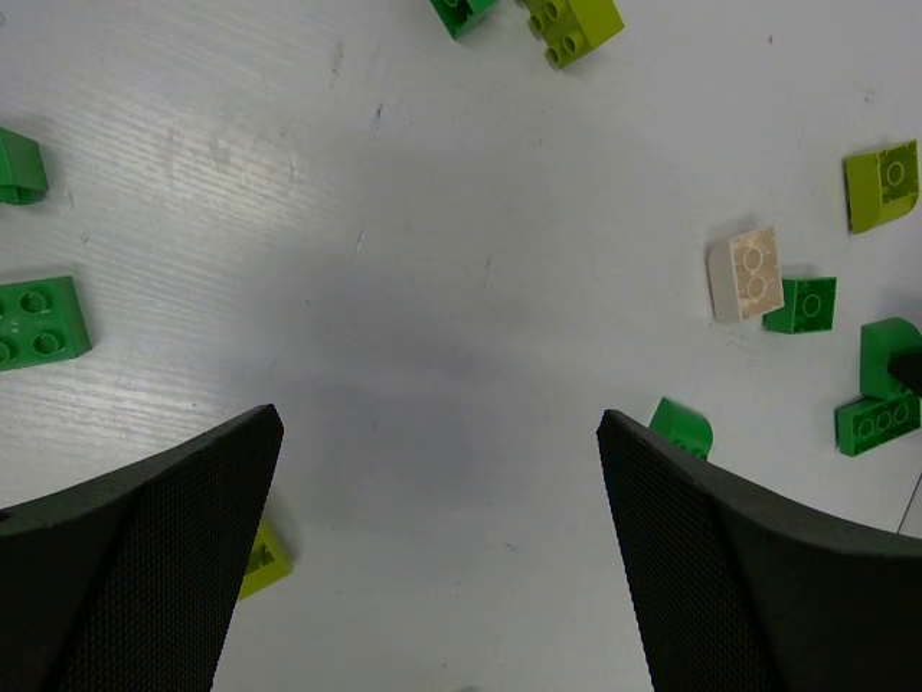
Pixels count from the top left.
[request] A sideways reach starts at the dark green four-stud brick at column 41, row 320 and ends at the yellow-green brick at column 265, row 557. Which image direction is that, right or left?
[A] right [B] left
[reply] [A] right
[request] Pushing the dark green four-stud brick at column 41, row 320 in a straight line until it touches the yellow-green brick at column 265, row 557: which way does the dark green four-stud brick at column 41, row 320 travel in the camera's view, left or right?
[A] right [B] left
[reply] [A] right
